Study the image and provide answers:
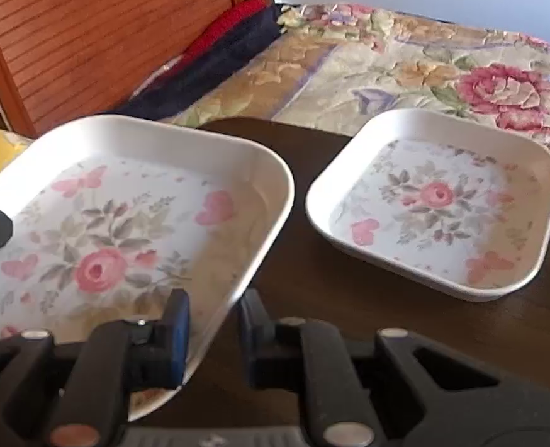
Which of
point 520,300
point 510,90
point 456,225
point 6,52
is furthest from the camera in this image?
point 510,90

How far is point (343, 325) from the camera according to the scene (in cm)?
24.3

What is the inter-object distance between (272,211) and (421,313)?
0.364ft

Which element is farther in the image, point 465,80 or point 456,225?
point 465,80

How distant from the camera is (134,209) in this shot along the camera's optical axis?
7.68 inches

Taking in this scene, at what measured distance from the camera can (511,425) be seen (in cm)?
5.9

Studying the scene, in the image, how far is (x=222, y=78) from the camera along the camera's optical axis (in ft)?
3.175

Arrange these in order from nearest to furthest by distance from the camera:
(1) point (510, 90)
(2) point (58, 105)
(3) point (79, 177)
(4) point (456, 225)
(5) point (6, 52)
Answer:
(3) point (79, 177)
(4) point (456, 225)
(5) point (6, 52)
(2) point (58, 105)
(1) point (510, 90)

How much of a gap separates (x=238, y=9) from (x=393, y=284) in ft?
3.403

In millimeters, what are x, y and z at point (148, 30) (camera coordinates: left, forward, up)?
(266, 921, 416)

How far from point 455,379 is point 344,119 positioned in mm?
811

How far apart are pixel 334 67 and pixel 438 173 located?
0.744m

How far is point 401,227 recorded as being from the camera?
284 millimetres

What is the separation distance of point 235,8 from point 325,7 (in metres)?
0.281

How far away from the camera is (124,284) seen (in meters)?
0.169

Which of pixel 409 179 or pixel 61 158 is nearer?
pixel 61 158

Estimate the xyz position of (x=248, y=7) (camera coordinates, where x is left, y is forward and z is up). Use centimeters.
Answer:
(5.8, 112.5, 55.9)

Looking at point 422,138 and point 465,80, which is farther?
point 465,80

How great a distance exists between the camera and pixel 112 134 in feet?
0.715

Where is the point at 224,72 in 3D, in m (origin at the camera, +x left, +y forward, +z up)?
(0.105, 0.977, 0.327)

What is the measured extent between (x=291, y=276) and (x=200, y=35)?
0.942 m

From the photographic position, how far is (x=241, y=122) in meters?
0.408

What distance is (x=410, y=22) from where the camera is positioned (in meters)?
1.185
